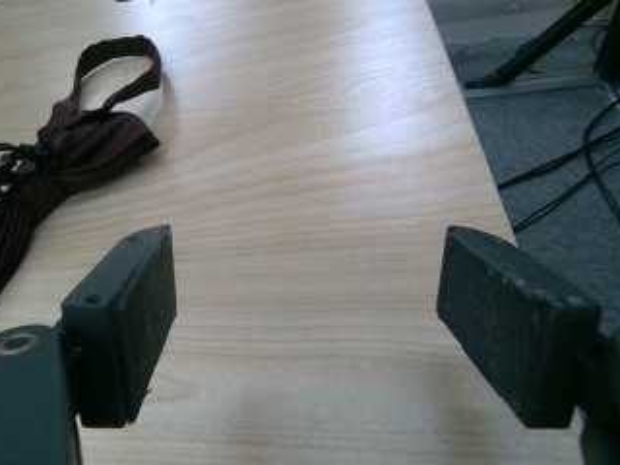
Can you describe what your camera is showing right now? My open gripper is over a light wood-grain table with a dark, gathered fabric item with a loop on the left, and a grey floor with black cables lies beyond the table's right edge.
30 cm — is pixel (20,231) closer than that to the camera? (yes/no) Yes.
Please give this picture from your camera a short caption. Open gripper above a wooden table
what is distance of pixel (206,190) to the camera 18.4 cm.
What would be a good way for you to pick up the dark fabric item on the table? Grip it by its fabric loop.
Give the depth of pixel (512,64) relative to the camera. 122.0 cm.
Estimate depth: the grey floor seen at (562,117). 113.7 cm.
